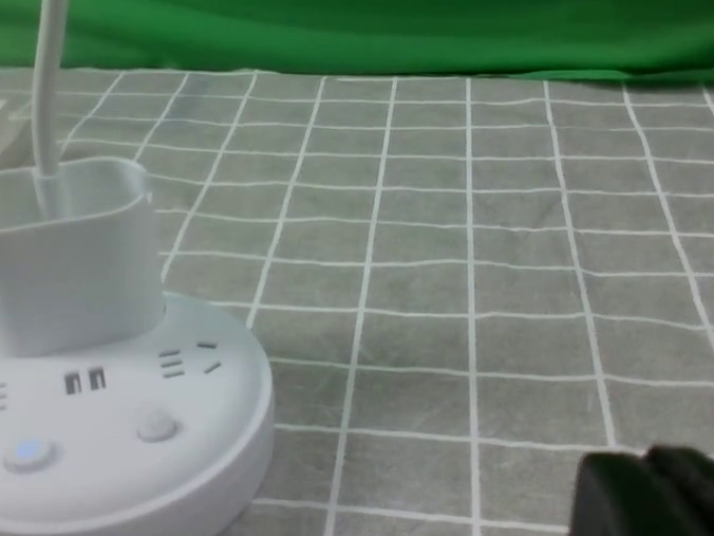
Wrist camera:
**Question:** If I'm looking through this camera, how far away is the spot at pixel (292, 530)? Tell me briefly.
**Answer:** The spot at pixel (292, 530) sits about 31.9 cm away.

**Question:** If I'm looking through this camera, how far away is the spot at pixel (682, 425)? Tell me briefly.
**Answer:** The spot at pixel (682, 425) sits about 36.3 cm away.

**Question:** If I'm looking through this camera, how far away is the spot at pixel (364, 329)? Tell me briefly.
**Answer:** The spot at pixel (364, 329) sits about 41.3 cm away.

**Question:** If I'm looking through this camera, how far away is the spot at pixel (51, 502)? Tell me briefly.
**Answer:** The spot at pixel (51, 502) sits about 29.0 cm away.

